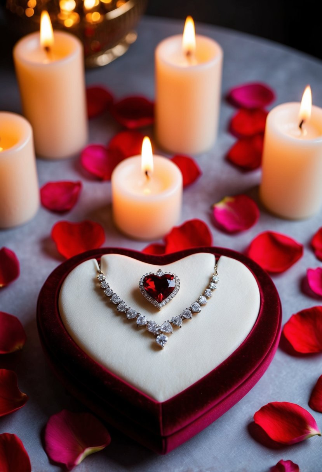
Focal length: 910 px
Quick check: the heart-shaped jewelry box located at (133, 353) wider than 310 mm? No
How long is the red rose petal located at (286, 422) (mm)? 49 mm
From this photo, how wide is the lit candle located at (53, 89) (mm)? 59 mm
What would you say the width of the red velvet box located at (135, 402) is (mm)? 151 mm
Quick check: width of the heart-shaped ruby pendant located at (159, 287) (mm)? 29 mm
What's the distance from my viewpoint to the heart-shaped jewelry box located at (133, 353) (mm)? 631 mm
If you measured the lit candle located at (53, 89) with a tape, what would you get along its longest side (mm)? 134 mm
